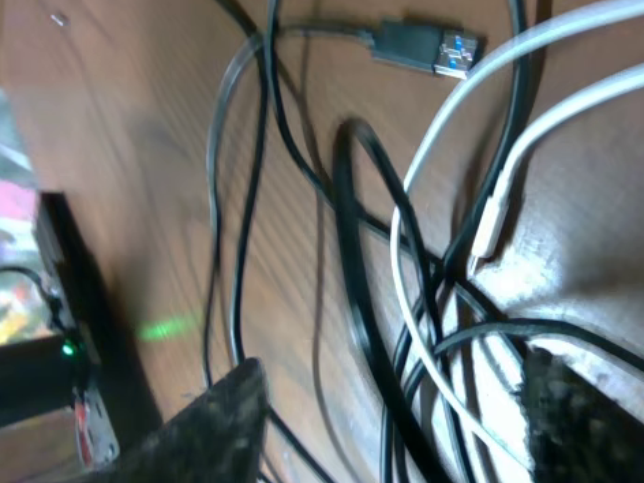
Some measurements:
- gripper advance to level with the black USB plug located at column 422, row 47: 0.092 meters
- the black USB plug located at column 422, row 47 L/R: right
